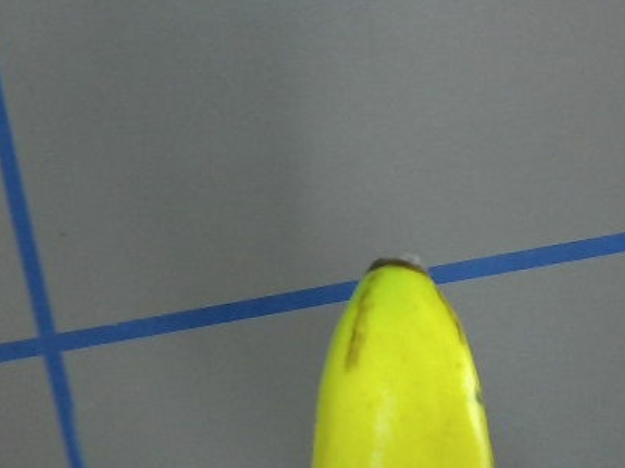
Length of the straight line joining the spot at (559, 157) and the spot at (193, 152)?
[A] 36 cm
[B] 19 cm
[C] 10 cm
B

depth of the spot at (25, 109)
[A] 38 cm
[B] 81 cm
A

What's the camera depth reading for the spot at (559, 157)?
[A] 23 cm
[B] 58 cm
[C] 91 cm
[D] 37 cm
D

Are the camera and the spot at (224, 368) less than 20 cm apart?
[A] No
[B] Yes
A

What distance is the spot at (193, 152) from the camera at?
[A] 38 cm
[B] 80 cm
A

Is it more than 20 cm from the camera to the spot at (368, 183)?
[A] Yes
[B] No
A

Distance from the spot at (379, 163) to the spot at (224, 368)?
[A] 6 cm
[B] 14 cm
[C] 9 cm
B

Estimate the distance between the camera and the spot at (379, 163).
[A] 19 cm
[B] 37 cm
B

